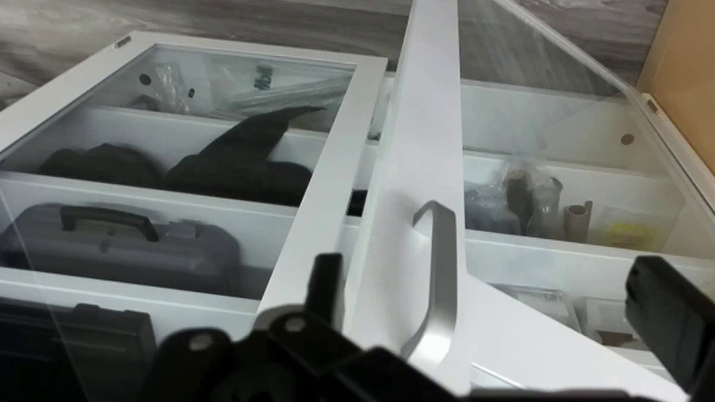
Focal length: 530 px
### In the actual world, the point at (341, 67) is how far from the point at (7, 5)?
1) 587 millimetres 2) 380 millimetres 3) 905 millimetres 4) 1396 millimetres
3)

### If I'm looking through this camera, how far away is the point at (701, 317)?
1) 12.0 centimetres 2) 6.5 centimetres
1)

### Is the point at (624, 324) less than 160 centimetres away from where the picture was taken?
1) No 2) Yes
2)

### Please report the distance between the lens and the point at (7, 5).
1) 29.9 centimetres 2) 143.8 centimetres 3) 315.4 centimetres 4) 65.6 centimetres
2)

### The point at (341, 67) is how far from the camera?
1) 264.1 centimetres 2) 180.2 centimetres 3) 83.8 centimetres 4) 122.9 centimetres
4)

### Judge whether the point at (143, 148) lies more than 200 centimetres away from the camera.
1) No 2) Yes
1)

